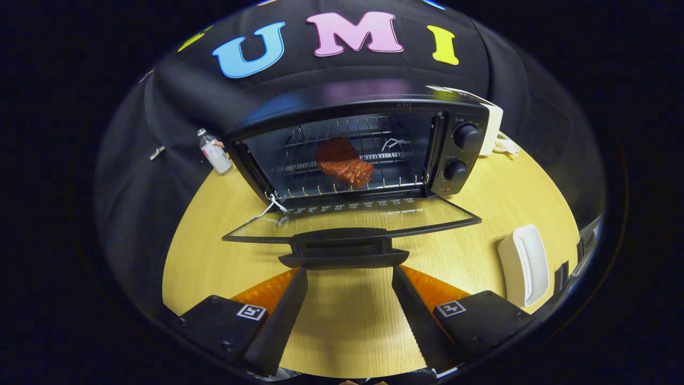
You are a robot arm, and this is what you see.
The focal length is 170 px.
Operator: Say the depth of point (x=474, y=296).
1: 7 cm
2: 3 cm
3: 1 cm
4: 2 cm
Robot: 1: 7 cm
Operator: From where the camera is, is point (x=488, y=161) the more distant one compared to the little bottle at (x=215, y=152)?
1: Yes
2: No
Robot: 2: No
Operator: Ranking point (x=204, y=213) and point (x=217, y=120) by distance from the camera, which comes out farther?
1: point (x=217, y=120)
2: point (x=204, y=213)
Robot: 1: point (x=217, y=120)
